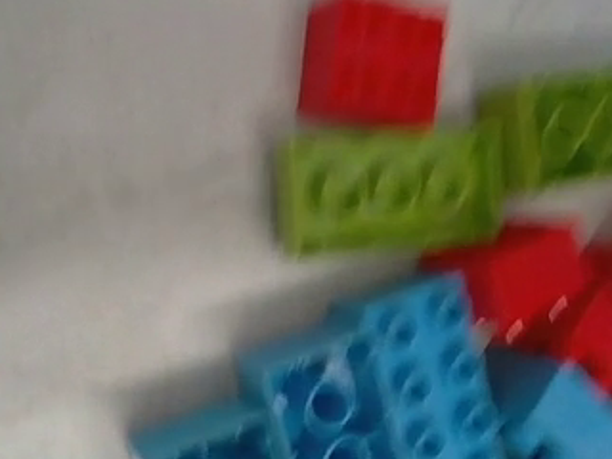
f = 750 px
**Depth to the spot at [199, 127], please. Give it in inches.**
7.7 in

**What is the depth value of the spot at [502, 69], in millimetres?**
236 mm

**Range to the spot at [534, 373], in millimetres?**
215 mm

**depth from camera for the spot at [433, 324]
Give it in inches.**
8.0 in

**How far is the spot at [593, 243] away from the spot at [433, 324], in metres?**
0.081 m

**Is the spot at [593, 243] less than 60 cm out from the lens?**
yes

